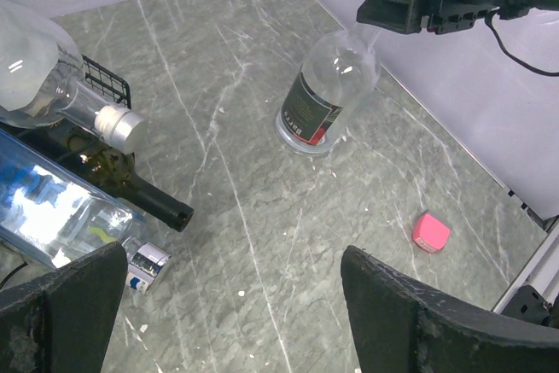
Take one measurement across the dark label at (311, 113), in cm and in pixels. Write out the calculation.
Real size: about 6.9 cm
Opposite edges: (287, 97), (329, 126)
Size in the image = sqrt((329 - 287)^2 + (126 - 97)^2) = 51 px
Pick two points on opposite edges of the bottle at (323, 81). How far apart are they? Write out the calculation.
Real size: about 8.3 cm
Opposite edges: (301, 65), (357, 105)
Size in the image = sqrt((357 - 301)^2 + (105 - 65)^2) = 69 px
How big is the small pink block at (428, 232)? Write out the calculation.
Real size: about 4.7 cm
Opposite edges: (415, 224), (444, 243)
Size in the image = sqrt((444 - 415)^2 + (243 - 224)^2) = 35 px
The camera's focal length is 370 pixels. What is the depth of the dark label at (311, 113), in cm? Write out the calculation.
Depth = focal length * real size / size in the image = 370 * 6.9 / 51 = 50.1 cm
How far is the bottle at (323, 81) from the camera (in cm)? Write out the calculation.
Depth = focal length * real size / size in the image = 370 * 8.3 / 69 = 44.5 cm
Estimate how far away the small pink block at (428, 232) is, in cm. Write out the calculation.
Depth = focal length * real size / size in the image = 370 * 4.7 / 35 = 49.7 cm
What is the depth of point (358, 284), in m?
0.125
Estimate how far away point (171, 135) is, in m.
0.496
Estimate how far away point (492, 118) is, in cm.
63.5
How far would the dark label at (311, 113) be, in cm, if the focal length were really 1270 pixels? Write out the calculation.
Depth = focal length * real size / size in the image = 1270 * 6.9 / 51 = 171.8 cm
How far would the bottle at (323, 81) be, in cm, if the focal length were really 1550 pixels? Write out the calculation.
Depth = focal length * real size / size in the image = 1550 * 8.3 / 69 = 186.4 cm
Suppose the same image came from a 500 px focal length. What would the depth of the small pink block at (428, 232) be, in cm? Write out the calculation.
Depth = focal length * real size / size in the image = 500 * 4.7 / 35 = 67.1 cm
